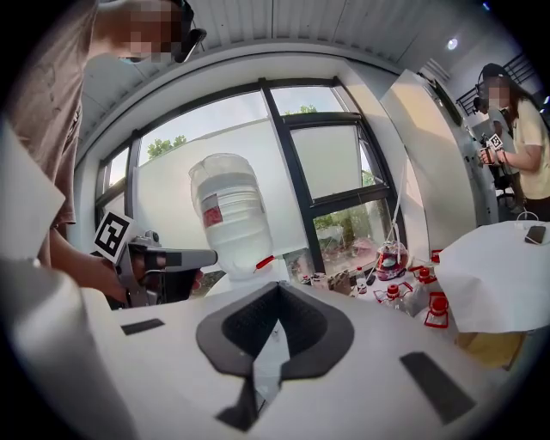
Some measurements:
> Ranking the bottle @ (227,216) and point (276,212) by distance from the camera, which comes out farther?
point (276,212)
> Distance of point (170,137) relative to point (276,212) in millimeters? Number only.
1390
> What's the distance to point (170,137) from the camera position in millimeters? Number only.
1016
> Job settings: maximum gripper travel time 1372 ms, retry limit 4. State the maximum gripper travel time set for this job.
1372 ms
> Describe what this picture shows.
A fisheye view from a gripper shows a room with large dark-framed windows, a big clear water jug, a cluttered surface with red-trimmed items, and two people with handheld devices on either side.
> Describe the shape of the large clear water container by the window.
It is roughly cylindrical with rounded edges.
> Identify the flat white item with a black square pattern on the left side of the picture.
It is a square fiducial marker tag.
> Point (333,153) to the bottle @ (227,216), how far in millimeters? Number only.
1143
